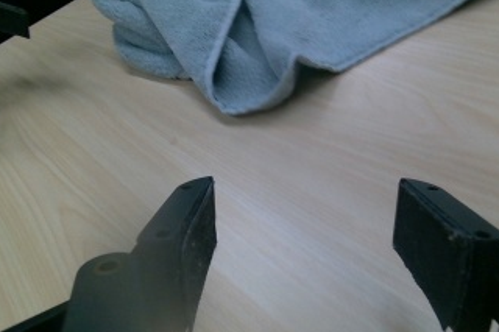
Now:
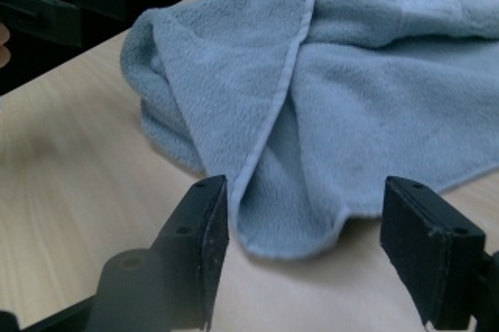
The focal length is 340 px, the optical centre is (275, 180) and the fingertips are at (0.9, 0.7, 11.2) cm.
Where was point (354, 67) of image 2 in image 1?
out of view
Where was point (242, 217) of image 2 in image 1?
[216, 90]
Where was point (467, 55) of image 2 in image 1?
out of view
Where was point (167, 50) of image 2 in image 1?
out of view
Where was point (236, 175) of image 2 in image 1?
[206, 56]
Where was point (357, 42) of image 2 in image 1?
out of view
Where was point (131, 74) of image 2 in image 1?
[101, 1]
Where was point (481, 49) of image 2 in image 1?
out of view
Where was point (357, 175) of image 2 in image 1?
[304, 43]
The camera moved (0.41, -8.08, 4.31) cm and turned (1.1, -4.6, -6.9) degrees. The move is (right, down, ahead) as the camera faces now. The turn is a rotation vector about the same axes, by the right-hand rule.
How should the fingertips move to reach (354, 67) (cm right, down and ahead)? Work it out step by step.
In image 1: out of view, so can't triangulate
Depth by eye ≈ 22.6 cm
Right of the camera = (x - centre x) * depth / focal length = (354 - 275) * 22.6 / 340 = 5.3 cm
Down from the camera = (y - centre y) * depth / focal length = (67 - 180) * 22.6 / 340 = -7.5 cm
From the fingertips = (right, down, depth) - fingertips = (5.3, -7.5, 22.6) - (0.9, 0.7, 11.2) = (4.4, -8.2, 11.4) cm
Between the fingers? no
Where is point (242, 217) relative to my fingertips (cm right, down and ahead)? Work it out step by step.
In image 1: (216, 90)
Lens distortion: small
Corrected for the turn = (216, 90) rotated by (-1.1, 4.6, 6.9) degrees = (255, 93)
Shift in y = 93 - 217 = -124 px
Pixels from centre = 93 - 180 = -87 px
Depth = (focal length * move down - pixels from centre * move ahead) / shift = (340 * (-8.08) - (-87) * 4.31) / (-124) = (-2747.2 - (-374.97)) / (-124) = -2372.23 / (-124) = 19.1 cm
Right of the camera = (x - centre x) * depth / focal length = (242 - 275) * 19.1 / 340 = -1.9 cm
Down from the camera = (y - centre y) * depth / focal length = (217 - 180) * 19.1 / 340 = 2.1 cm
From the fingertips = (right, down, depth) - fingertips = (-1.9, 2.1, 19.1) - (0.9, 0.7, 11.2) = (-2.8, 1.4, 7.9) cm
Between the fingers? no
